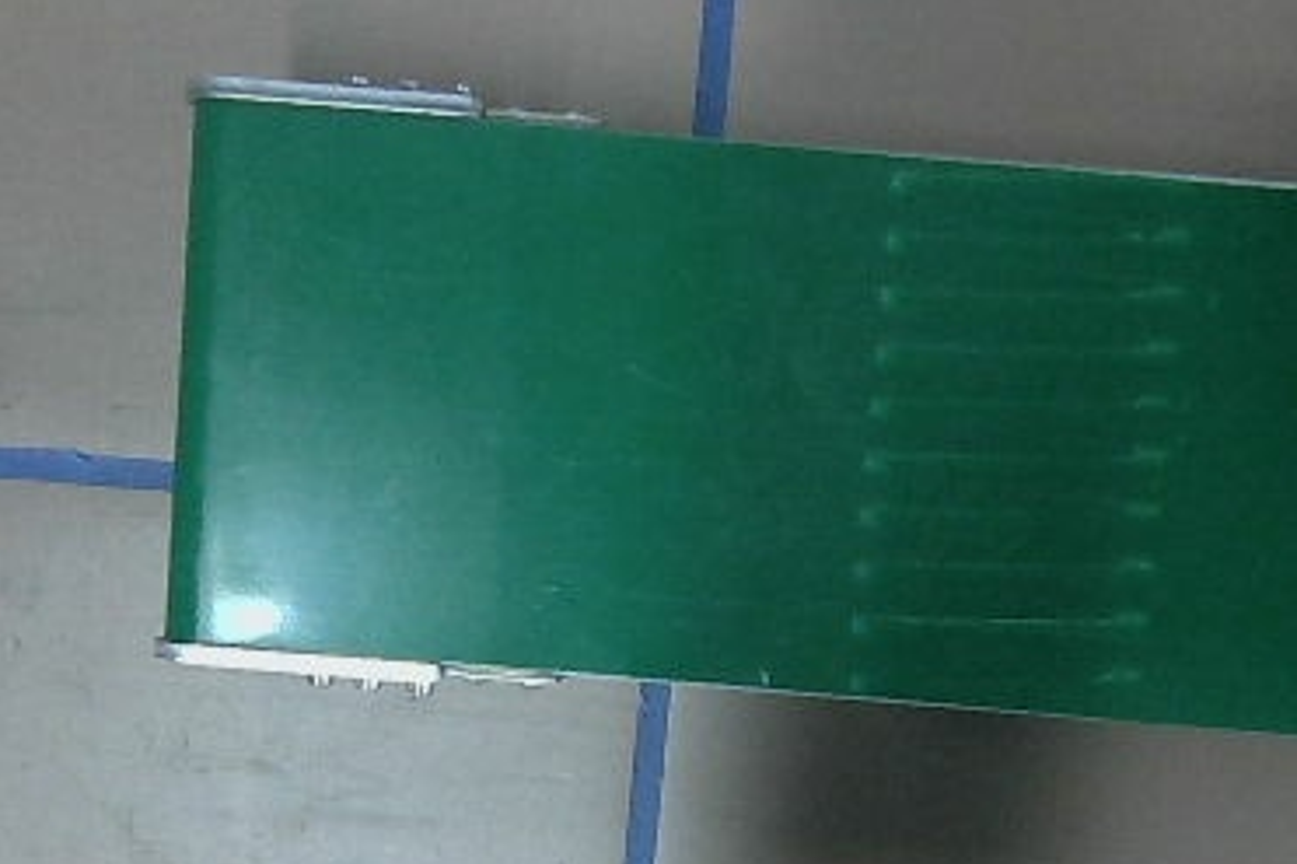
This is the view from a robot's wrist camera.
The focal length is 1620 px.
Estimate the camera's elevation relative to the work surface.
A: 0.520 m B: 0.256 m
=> A: 0.520 m
